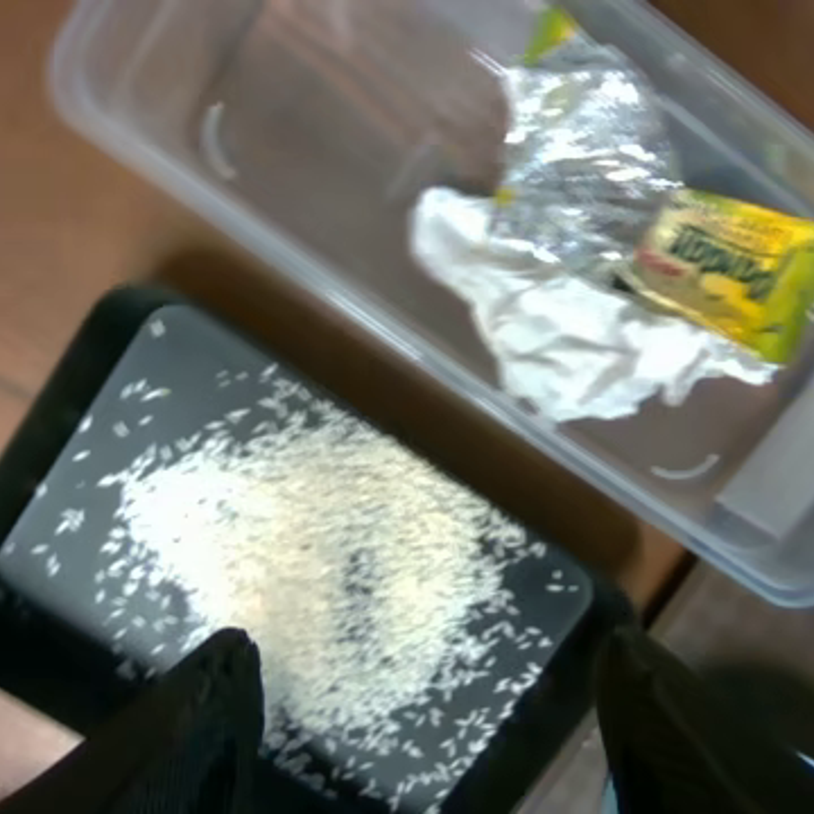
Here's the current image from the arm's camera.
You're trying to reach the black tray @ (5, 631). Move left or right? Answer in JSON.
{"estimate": "left"}
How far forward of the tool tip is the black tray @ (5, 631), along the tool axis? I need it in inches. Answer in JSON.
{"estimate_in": 7.3}
